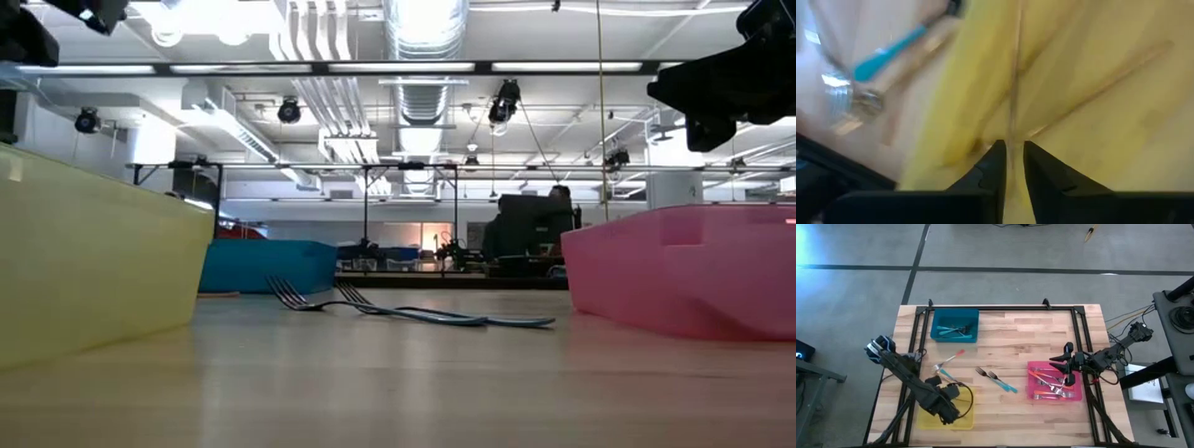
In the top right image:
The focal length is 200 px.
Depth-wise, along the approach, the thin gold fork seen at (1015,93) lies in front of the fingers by 0.096 m.
